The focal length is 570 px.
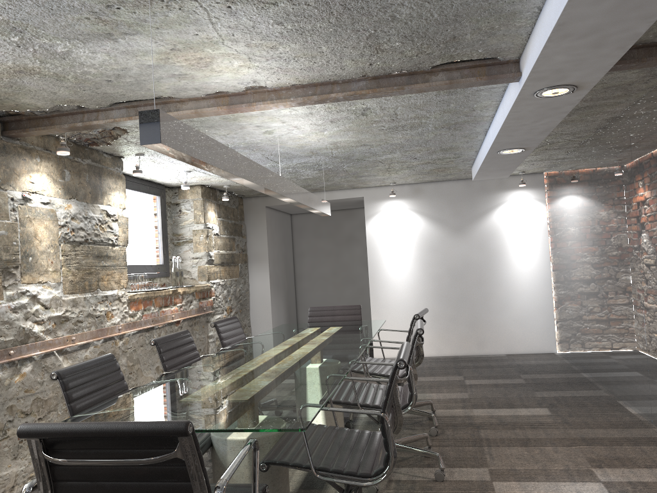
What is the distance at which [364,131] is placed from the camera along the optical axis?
411 cm

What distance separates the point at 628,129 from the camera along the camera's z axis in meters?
3.91

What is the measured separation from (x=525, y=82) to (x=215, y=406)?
2.02 meters

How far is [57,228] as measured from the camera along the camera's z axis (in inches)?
145

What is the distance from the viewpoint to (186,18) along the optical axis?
2.12 m

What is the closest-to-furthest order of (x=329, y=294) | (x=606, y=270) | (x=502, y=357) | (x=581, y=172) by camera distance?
1. (x=606, y=270)
2. (x=581, y=172)
3. (x=502, y=357)
4. (x=329, y=294)

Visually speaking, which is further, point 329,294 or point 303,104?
point 329,294

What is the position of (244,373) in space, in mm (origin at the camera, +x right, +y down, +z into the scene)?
(-402, 607, 2711)

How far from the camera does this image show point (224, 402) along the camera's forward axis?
84.3 inches

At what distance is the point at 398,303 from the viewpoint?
7.08 m

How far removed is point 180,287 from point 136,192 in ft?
3.33

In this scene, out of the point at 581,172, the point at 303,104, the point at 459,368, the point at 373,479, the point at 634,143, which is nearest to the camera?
the point at 373,479

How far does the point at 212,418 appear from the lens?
193 centimetres

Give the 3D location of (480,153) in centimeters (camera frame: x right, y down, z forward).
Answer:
(134, -82, 502)

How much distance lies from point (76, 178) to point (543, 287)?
525 cm

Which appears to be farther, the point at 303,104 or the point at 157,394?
the point at 303,104

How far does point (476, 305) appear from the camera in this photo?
6918 millimetres

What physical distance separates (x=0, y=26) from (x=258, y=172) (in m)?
1.24

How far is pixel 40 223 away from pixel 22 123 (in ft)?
2.02

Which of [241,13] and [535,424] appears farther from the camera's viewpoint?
[535,424]

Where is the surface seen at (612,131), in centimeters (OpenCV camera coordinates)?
(212, -86, 424)

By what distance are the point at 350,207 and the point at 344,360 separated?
18.2 ft

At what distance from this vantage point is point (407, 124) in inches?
157
